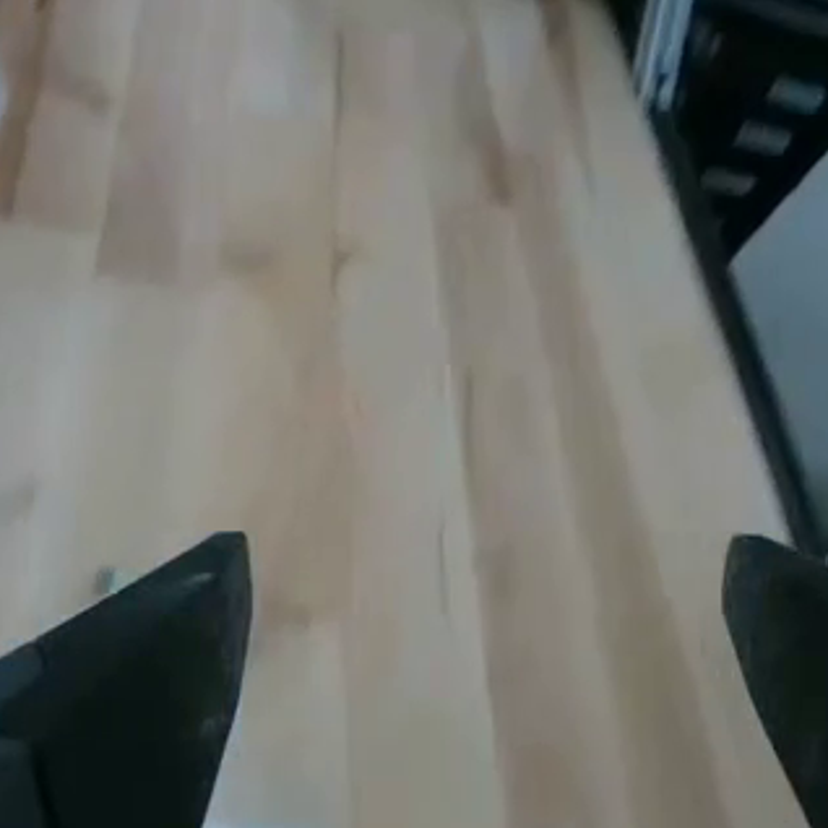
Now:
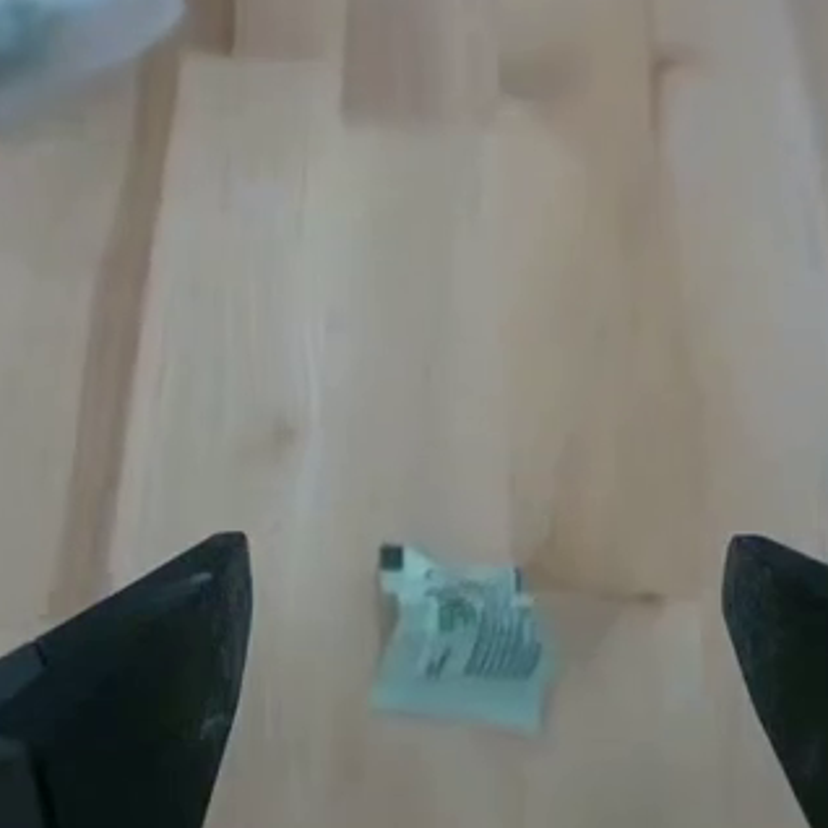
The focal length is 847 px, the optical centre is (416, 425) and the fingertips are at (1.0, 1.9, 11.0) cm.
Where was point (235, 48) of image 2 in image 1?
[13, 216]
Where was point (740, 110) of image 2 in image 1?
[393, 292]
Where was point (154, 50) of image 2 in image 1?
out of view
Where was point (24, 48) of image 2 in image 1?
out of view
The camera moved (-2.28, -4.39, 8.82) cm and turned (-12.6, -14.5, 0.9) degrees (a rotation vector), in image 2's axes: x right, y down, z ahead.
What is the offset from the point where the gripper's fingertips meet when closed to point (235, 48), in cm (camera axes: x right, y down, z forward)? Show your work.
Match in image 1: (13, 216)
Lens distortion: small, but the parallax is too slight for a reliable depth
Estimated depth ≈ 27.0 cm
Right of the camera = (x - centre x) · depth / focal length = (235 - 416) · 27.0 / 847 = -5.8 cm
Down from the camera = (y - centre y) · depth / focal length = (48 - 425) · 27.0 / 847 = -12.0 cm
From the fingertips = (right, down, depth) - fingertips = (-5.8, -12.0, 27.0) - (1.0, 1.9, 11.0) = (-6.8, -13.9, 16.0) cm
Would the fingertips close on that exact spot? no
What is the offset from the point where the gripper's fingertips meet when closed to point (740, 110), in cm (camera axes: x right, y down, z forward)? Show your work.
Match in image 1: (393, 292)
Lens distortion: small
With the camera's turn undone = (393, 292) rotated by (12.6, 14.5, -0.9) degrees = (613, 82)
Shift in x = 613 - 740 = -127 px
Pixels from centre = 613 - 416 = 197 px
Depth = (focal length · move right - pixels from centre · move ahead) / shift = (847 · (-2.28) - 197 · 8.82) / (-127) = (-1931.16 - 1737.54) / (-127) = -3668.7 / (-127) = 28.9 cm
Right of the camera ≈ 11.2 cm
Down from the camera ≈ -10.8 cm
From the fingertips = (right, down, depth) - fingertips = (11.2, -10.8, 28.9) - (1.0, 1.9, 11.0) = (10.2, -12.7, 17.9) cm
Would the fingertips close on that exact spot? no
